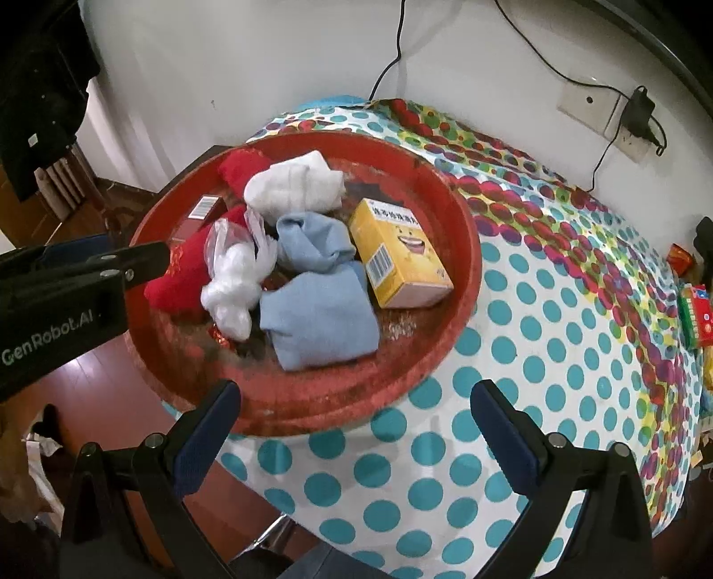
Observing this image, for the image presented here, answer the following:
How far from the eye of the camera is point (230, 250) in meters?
0.161

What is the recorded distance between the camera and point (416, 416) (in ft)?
0.573

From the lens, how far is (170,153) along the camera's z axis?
753 mm

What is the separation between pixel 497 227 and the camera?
0.263 meters

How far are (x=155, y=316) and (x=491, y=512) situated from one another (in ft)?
1.056

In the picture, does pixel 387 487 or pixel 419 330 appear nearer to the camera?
pixel 387 487

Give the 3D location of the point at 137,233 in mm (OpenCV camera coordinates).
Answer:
(-220, -69, 207)

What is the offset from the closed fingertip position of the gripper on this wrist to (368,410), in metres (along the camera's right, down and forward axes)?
(0.006, 0.022, 0.012)

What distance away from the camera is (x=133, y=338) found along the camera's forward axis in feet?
0.512

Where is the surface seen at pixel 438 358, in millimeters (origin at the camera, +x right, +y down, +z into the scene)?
(49, 34, 155)

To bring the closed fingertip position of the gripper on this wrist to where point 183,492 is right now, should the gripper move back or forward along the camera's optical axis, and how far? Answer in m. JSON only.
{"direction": "back", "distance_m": 0.077}

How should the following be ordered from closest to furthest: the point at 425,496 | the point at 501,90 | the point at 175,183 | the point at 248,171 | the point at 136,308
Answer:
1. the point at 425,496
2. the point at 136,308
3. the point at 248,171
4. the point at 501,90
5. the point at 175,183

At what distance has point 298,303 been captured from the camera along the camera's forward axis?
0.169m

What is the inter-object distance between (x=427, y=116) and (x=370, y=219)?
287mm

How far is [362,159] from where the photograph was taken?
11.81 inches

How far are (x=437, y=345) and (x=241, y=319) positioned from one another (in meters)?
0.121

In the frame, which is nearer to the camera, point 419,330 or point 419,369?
point 419,369

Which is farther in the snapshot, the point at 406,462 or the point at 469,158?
the point at 469,158

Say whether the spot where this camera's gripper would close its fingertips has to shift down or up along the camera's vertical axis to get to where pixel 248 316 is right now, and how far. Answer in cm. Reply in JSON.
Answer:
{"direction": "up", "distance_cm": 2.7}

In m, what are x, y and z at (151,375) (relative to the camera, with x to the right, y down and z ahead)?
(-0.137, 0.049, 0.143)

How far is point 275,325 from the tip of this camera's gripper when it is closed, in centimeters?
6.4

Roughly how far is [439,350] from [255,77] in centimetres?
62.6

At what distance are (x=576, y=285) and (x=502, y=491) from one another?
0.737 feet

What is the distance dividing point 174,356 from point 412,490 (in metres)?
0.208

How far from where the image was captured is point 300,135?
290 mm

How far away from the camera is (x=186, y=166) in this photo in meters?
0.781

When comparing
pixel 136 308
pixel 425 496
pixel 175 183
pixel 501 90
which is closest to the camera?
pixel 425 496
